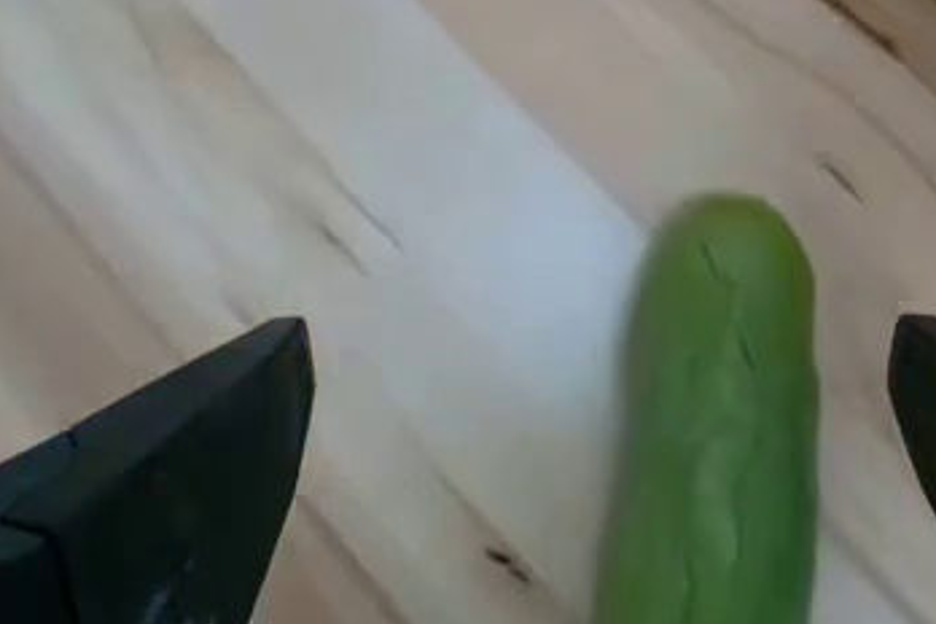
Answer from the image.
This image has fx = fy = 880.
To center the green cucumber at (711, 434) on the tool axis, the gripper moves 2.3 centimetres to the right and 3.6 centimetres down.
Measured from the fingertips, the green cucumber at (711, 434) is 5.7 centimetres away.
